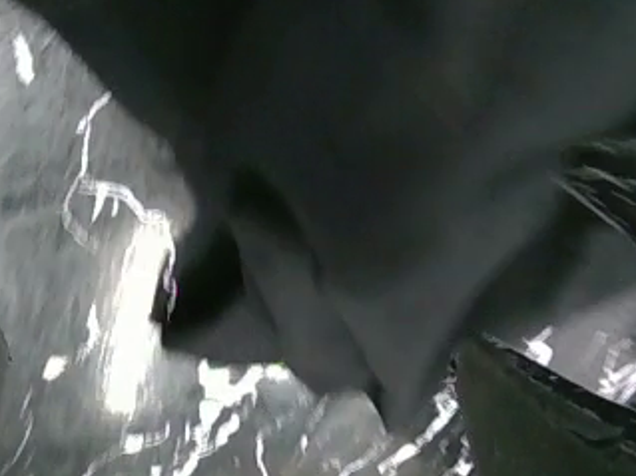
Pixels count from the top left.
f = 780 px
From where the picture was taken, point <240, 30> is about 0.16 m away.
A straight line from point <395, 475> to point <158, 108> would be 0.28 m long.
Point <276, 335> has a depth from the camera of 0.23 m.
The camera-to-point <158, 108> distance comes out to 0.17 m.
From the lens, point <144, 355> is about 0.22 m away.
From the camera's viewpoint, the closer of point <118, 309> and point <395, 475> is point <118, 309>.
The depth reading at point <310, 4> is 0.16 m.
